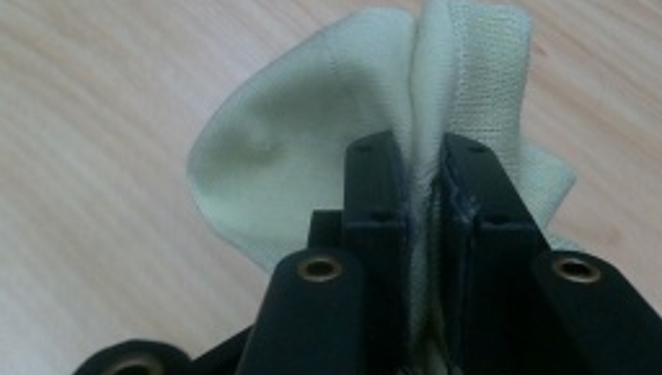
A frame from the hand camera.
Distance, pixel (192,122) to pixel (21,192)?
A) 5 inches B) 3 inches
B) 3 inches

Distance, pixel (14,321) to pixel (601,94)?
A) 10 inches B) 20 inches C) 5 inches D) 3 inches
A) 10 inches

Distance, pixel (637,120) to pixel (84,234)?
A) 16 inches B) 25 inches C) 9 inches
C) 9 inches

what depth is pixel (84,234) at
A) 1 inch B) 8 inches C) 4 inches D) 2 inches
B) 8 inches

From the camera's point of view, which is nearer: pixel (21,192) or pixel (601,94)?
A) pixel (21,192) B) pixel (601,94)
A) pixel (21,192)

